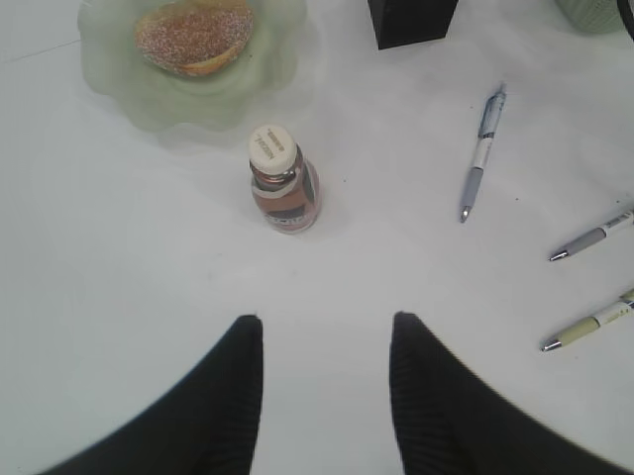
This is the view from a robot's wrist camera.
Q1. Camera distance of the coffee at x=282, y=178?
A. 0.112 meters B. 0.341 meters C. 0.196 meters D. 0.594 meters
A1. B

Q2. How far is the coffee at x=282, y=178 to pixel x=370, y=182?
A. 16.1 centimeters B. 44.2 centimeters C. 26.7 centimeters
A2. A

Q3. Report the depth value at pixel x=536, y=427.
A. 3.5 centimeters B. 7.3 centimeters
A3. B

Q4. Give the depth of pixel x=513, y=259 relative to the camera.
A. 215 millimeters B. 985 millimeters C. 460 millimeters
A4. C

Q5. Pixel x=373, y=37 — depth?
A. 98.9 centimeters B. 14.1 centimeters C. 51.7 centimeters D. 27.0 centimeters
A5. C

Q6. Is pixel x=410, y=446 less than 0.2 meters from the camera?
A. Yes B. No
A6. A

